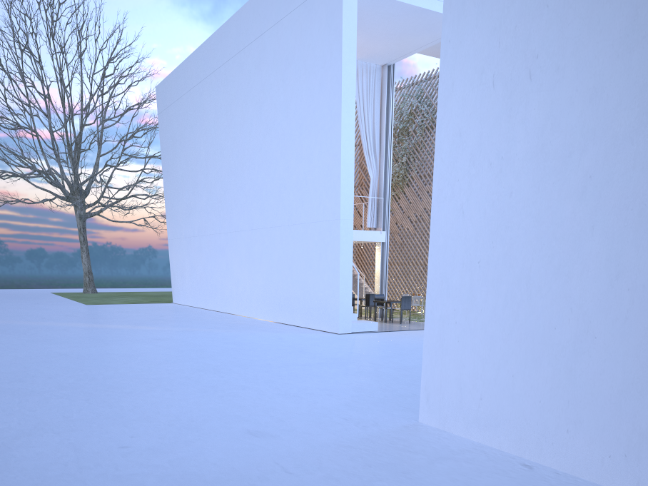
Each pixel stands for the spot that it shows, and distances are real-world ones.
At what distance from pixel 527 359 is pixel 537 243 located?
48cm

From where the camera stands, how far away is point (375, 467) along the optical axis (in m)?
2.41

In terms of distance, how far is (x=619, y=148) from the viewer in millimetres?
2371

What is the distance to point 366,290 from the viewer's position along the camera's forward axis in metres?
13.4

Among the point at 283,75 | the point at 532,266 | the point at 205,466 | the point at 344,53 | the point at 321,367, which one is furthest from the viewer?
the point at 283,75

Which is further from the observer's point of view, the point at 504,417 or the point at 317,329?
the point at 317,329

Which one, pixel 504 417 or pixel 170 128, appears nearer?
pixel 504 417

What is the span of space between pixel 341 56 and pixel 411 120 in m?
5.00

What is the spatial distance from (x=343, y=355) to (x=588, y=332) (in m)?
3.75

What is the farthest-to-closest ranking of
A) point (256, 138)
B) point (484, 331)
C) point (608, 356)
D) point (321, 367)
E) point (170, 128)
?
1. point (170, 128)
2. point (256, 138)
3. point (321, 367)
4. point (484, 331)
5. point (608, 356)

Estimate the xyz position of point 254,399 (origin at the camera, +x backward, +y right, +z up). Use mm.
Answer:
(-3807, -463, -965)

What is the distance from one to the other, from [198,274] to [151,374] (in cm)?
808

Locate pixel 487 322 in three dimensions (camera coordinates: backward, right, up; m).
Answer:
(-2.84, 0.77, -0.35)

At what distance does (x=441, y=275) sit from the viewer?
3.16 metres

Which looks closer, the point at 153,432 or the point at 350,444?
the point at 350,444

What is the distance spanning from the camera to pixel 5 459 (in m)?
2.49

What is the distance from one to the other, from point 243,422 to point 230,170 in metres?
8.18

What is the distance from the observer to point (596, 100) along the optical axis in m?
2.49

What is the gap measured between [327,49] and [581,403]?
6611 millimetres

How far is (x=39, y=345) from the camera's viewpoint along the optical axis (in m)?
6.49

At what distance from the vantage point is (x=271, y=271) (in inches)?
381

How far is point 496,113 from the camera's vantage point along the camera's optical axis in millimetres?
2930

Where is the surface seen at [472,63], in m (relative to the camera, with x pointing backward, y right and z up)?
(-3.09, 0.66, 0.73)
